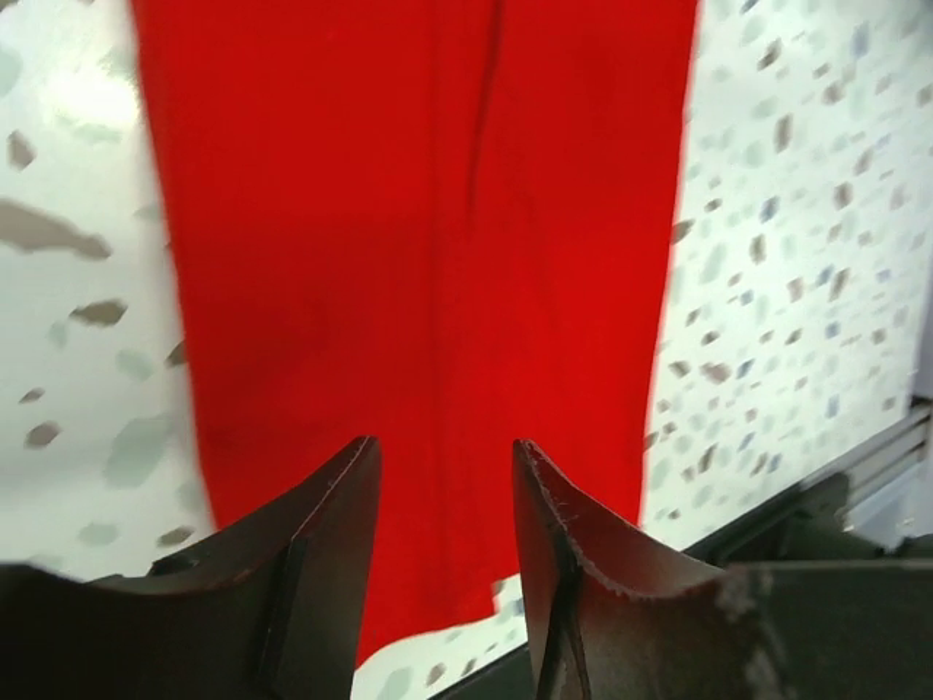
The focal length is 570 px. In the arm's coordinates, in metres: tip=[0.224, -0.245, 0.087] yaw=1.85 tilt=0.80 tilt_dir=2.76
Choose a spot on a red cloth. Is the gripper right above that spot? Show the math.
Red cloth: pixel (419, 190)
Spot straight below the gripper: (339, 377)
Error right in the picture ≈ 0.033 m
Error up in the picture ≈ 0.068 m
Picture right, in the arm's axes = (cos(yaw), sin(yaw)) = (cos(1.85), sin(1.85)) = (-0.276, 0.961)
Picture up, in the arm's axes = (-sin(yaw), cos(yaw)) = (-0.961, -0.276)
Move = error right · picture right + error up · picture up = 0.033 · (-0.276, 0.961) + 0.068 · (-0.961, -0.276) = (-0.074, 0.013) m
Target = tip + move = (0.224, -0.245) + (-0.074, 0.013) = (0.150, -0.232) m
Length of the move = √((-0.074)² + 0.013²) = 0.075 m
Lined up (within 0.02 m)? 0.075 ≥ 0.02, so no
